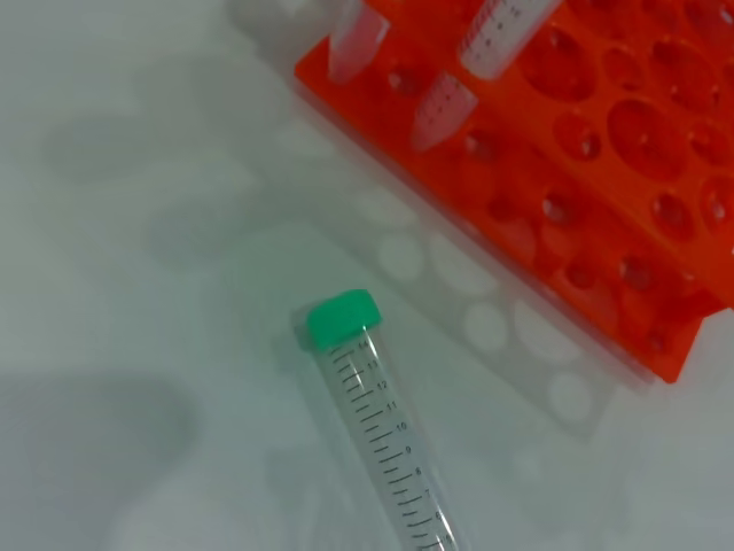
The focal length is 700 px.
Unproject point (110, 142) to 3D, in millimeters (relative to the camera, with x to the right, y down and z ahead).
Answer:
(-75, -41, 211)

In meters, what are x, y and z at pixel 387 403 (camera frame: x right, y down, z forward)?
(0.008, 0.036, 0.199)

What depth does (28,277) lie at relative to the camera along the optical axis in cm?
18.9

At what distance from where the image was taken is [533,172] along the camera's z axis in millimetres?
250

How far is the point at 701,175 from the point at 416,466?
123mm

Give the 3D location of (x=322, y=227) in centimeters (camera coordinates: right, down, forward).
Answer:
(-1.2, -1.6, 22.6)

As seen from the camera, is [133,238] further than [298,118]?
No

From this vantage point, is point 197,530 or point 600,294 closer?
point 197,530

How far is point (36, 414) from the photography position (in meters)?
0.178

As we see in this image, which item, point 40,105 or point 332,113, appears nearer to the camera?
point 40,105

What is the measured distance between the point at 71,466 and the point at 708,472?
205 millimetres

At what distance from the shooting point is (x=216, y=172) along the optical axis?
8.65 inches

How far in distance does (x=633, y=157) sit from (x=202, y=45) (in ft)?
0.474

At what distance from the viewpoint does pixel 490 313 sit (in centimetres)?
23.6

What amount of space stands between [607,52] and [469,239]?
7.3 centimetres

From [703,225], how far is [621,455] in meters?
0.080

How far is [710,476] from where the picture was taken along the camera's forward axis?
24.4cm

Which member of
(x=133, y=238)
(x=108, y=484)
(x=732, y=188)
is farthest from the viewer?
(x=732, y=188)

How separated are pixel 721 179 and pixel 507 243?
6.8 cm

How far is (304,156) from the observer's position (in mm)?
233

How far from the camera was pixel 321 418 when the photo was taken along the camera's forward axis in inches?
7.99

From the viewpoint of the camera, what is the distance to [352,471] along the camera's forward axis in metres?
0.201

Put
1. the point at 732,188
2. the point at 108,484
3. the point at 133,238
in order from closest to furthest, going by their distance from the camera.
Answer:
the point at 108,484 → the point at 133,238 → the point at 732,188
